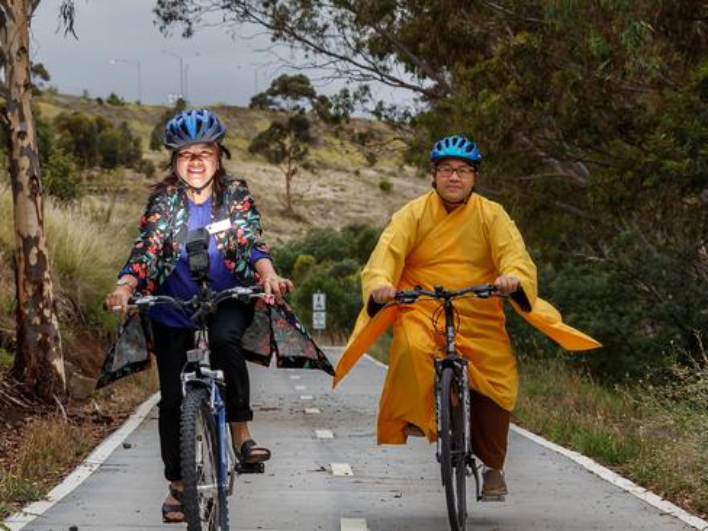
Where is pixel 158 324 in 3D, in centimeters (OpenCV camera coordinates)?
(-91, 27, 725)

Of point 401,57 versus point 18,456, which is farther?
point 401,57

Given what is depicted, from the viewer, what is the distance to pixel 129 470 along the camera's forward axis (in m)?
11.1

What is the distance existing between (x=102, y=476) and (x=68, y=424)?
8.99 feet

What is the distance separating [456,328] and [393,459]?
389 cm

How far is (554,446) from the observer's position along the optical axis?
13.3 metres

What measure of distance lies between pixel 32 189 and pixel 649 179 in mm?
8734

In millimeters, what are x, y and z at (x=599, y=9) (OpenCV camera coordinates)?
(3258, -3393, 20785)

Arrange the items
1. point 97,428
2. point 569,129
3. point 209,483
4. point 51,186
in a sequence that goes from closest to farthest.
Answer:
point 209,483 < point 97,428 < point 569,129 < point 51,186

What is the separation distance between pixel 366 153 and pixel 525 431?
19795 millimetres

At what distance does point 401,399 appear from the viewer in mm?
8536

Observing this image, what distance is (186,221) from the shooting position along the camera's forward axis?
286 inches

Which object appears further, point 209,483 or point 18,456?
point 18,456

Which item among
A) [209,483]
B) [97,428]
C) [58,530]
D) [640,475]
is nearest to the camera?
[209,483]

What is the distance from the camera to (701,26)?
2123 centimetres

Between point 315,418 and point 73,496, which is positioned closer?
point 73,496

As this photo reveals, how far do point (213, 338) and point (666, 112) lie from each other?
13929 millimetres

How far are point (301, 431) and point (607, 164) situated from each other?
11.0 metres

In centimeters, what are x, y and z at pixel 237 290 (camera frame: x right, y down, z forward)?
(-51, 11, 678)

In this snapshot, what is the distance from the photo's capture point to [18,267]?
47.4 ft

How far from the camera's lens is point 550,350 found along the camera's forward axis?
29104 millimetres

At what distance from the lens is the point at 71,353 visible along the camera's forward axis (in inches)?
723

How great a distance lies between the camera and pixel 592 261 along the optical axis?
2836 cm
